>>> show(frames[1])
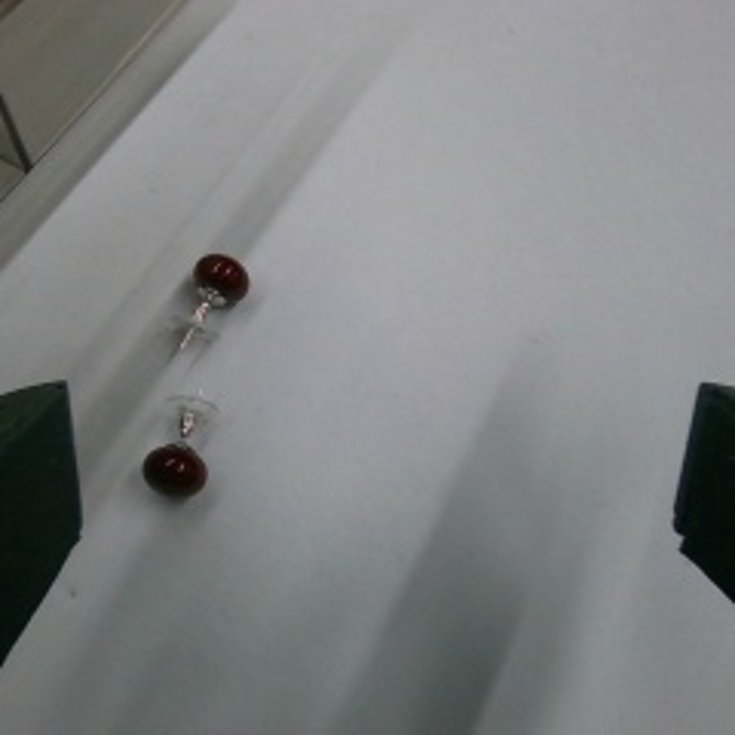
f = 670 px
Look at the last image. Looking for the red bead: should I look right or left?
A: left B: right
A
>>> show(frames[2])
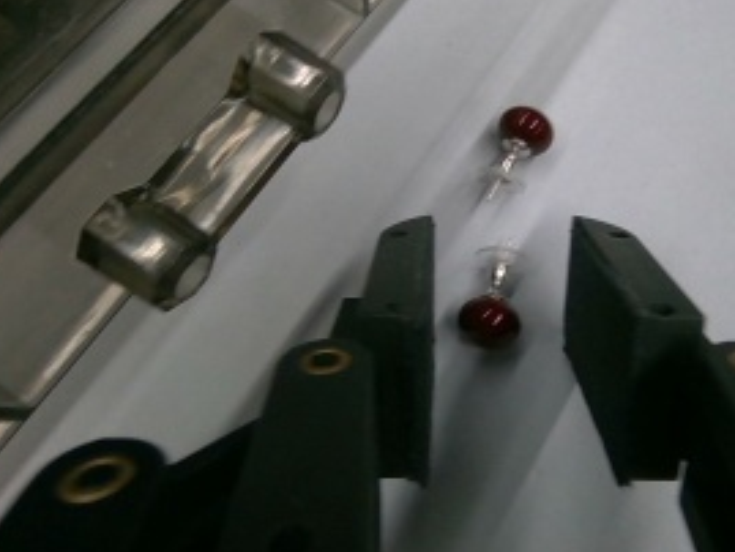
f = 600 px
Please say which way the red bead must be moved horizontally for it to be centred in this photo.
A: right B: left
B
